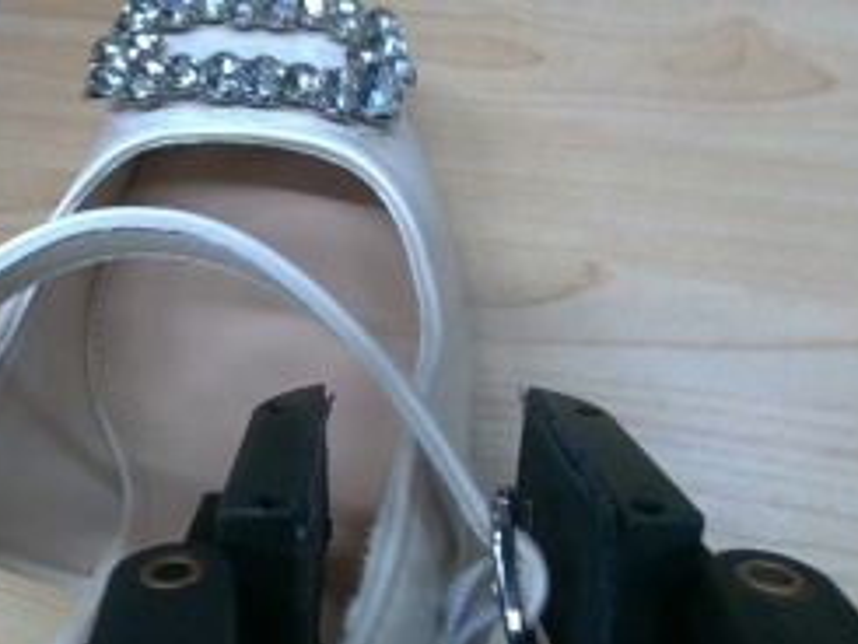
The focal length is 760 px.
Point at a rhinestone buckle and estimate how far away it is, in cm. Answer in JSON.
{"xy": [141, 75], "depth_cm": 13.3}
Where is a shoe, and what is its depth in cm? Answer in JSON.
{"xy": [274, 197], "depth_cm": 16.7}
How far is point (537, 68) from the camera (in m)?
0.18
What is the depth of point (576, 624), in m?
0.08
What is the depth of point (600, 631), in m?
0.08
